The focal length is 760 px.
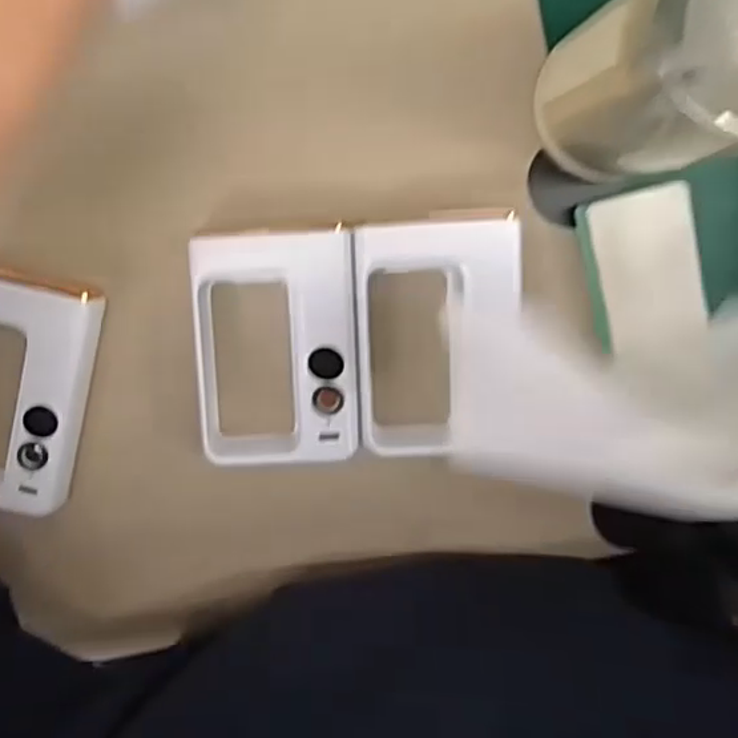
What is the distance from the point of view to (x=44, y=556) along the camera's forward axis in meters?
0.326

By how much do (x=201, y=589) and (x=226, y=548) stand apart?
0.072 feet

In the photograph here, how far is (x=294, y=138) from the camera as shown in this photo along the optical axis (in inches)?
12.30

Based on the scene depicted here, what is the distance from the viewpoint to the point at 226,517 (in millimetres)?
354

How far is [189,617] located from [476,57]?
27.4cm

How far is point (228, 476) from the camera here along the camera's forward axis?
13.98 inches

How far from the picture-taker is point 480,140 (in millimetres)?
321

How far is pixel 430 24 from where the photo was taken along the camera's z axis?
0.304 m

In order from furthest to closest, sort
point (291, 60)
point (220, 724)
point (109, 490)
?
point (109, 490) > point (291, 60) > point (220, 724)

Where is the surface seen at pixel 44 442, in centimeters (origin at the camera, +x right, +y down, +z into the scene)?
(-13.4, 3.0, 29.8)

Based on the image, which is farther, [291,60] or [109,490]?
[109,490]

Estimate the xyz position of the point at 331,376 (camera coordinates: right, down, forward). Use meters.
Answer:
(-0.016, 0.003, 0.307)

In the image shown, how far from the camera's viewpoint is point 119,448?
334mm

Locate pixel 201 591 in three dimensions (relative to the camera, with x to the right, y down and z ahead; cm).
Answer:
(-7.9, 10.3, 34.9)

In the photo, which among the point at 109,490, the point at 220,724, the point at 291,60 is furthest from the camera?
the point at 109,490

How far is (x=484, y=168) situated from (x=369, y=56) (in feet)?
0.219

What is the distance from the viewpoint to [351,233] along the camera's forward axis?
0.999 feet

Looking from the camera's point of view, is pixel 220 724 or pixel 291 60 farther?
pixel 291 60

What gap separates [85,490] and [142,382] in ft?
0.179

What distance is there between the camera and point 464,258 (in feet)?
1.005

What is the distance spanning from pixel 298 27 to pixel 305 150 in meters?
0.048

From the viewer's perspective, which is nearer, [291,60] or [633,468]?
[633,468]

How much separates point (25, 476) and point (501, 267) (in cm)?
21.1
